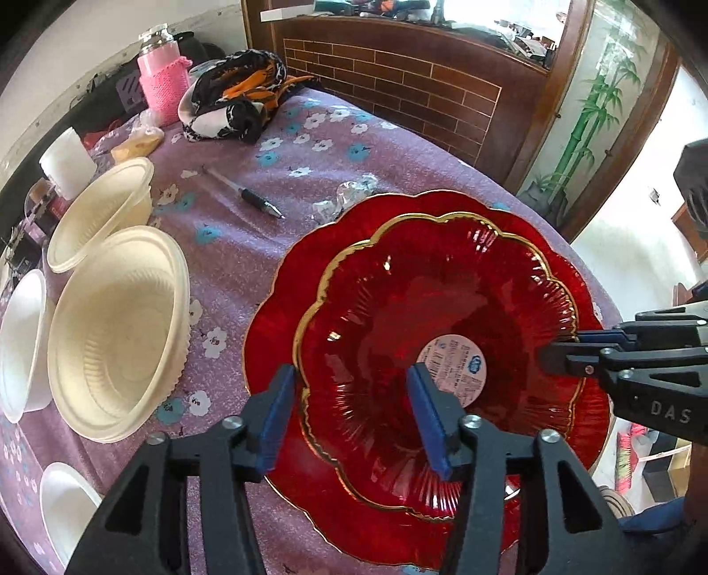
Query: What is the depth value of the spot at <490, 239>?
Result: 5.7 in.
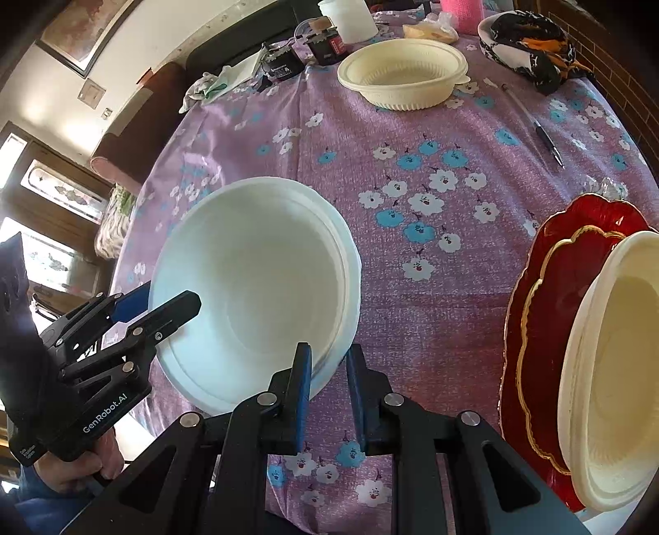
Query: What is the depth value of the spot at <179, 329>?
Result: 6.2 in.
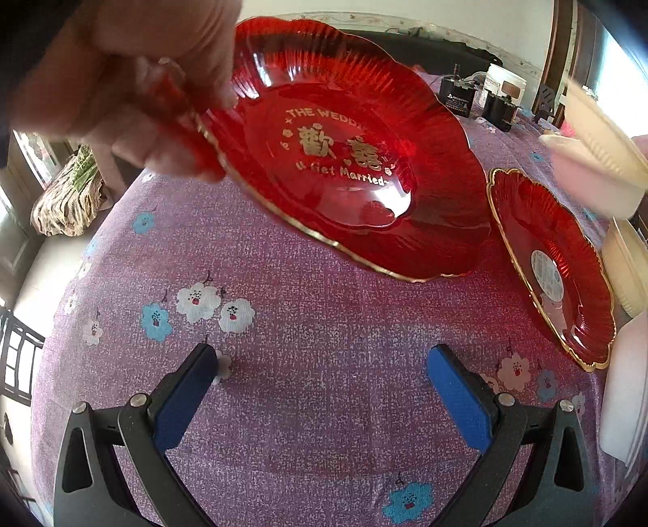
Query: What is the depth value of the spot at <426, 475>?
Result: 3.5 in.
